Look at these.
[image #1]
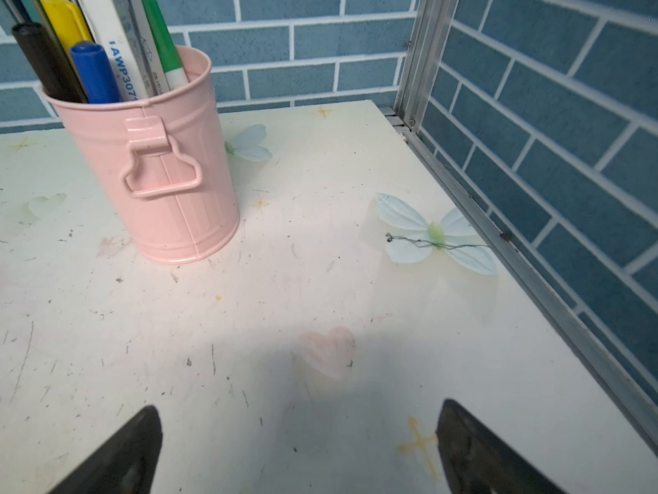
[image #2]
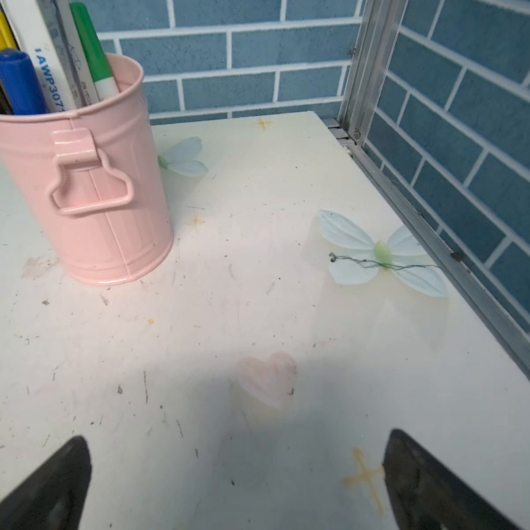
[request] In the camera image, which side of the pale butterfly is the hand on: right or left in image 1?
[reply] left
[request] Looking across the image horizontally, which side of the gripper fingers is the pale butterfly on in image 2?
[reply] right
